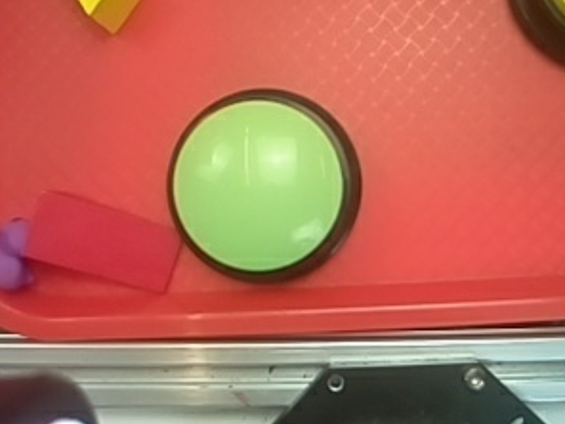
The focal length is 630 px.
[request] State whether the pale green button lies to the right or left of the red tray near (417, 256) as seen in the image.
[reply] left
[request] Is the width of the pale green button larger than 35 millimetres?
[reply] yes
[request] Considering only the image's vertical axis, to reach the red tray near (417, 256), which way does the pale green button need to move?
[reply] down
